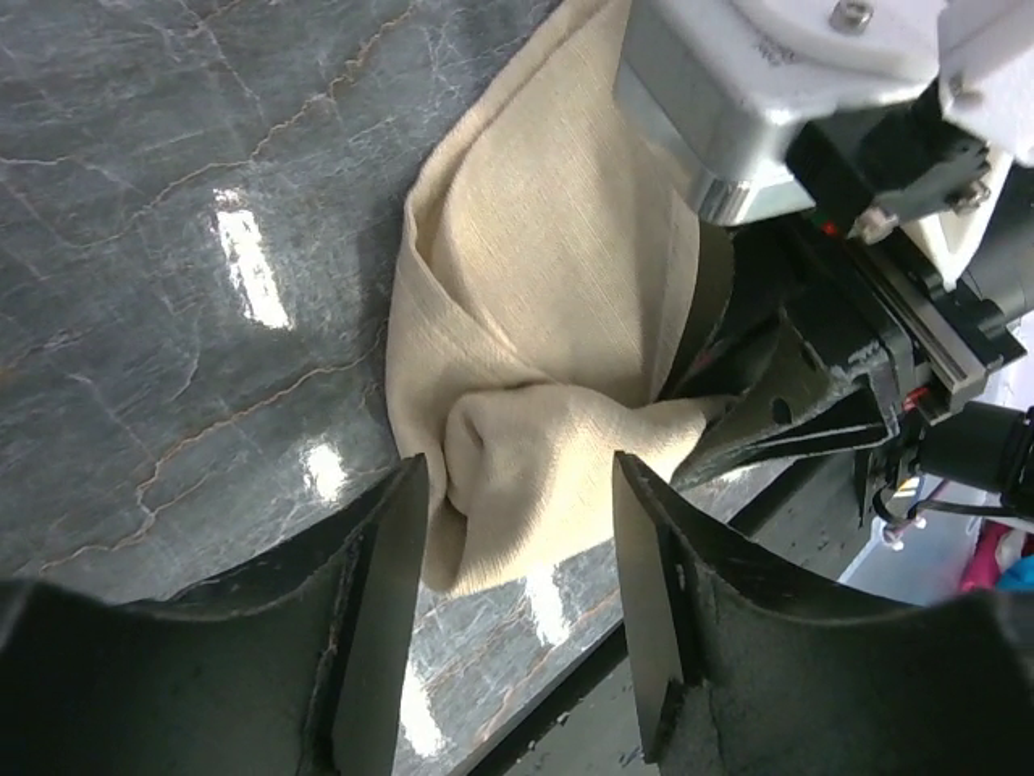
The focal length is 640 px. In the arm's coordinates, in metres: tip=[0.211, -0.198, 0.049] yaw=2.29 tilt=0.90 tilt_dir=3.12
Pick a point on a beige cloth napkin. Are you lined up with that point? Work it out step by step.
Beige cloth napkin: at (546, 275)
Where the gripper would land if it went straight down: (436, 432)
Error right in the image ≈ 0.047 m
Error up in the image ≈ 0.040 m
Image right, in the arm's axes = (cos(yaw), sin(yaw)) = (cos(2.29), sin(2.29)) = (-0.659, 0.752)
Image up, in the arm's axes = (-sin(yaw), cos(yaw)) = (-0.752, -0.659)
Move = error right × image right + error up × image up = 0.047 × (-0.659, 0.752) + 0.040 × (-0.752, -0.659) = (-0.061, 0.009) m
Goal = tip + move = (0.211, -0.198) + (-0.061, 0.009) = (0.150, -0.189) m
Length of the move = √((-0.061)² + 0.009²) = 0.062 m
Lined up (within 0.02 m)? 0.062 ≥ 0.02, so no
